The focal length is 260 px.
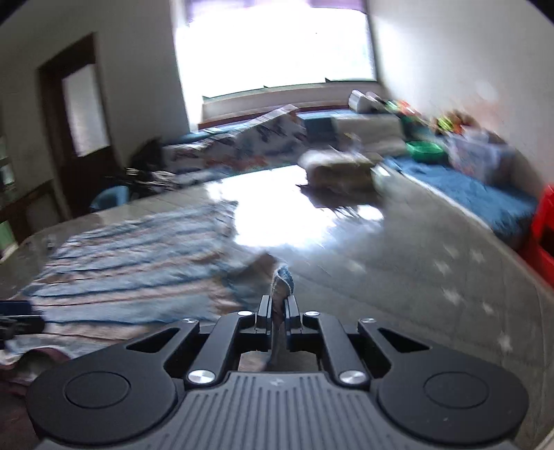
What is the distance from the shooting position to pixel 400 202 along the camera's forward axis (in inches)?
15.63

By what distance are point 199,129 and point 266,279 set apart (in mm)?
2326

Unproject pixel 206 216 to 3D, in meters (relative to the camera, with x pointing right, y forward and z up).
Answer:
(-0.128, 0.446, 0.042)

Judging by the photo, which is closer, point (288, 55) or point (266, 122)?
point (266, 122)

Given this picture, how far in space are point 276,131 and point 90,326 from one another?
1.881 m

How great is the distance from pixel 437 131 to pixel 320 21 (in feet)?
6.113

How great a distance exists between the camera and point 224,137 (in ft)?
6.044

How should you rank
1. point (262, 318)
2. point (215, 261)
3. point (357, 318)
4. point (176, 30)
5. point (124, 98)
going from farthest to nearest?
point (124, 98) → point (176, 30) → point (215, 261) → point (357, 318) → point (262, 318)

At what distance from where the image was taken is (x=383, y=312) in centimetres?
21.1

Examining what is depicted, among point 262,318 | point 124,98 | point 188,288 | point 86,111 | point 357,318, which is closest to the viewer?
point 262,318

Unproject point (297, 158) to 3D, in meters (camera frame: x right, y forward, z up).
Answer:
(0.151, 1.883, 0.621)

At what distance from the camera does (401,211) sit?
1.213 ft

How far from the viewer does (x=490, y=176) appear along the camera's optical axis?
1.072 meters

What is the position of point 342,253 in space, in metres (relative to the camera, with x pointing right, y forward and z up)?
(0.077, 0.297, -0.017)

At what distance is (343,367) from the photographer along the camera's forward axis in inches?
2.39

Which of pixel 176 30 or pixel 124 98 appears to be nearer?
pixel 176 30

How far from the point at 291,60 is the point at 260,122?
4.043ft

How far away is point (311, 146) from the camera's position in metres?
1.973

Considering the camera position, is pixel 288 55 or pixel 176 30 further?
pixel 288 55

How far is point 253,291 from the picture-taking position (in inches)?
10.22

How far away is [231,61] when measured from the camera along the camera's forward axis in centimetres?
230.7

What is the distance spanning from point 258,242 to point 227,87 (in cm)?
276.1

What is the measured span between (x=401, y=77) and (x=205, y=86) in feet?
6.902
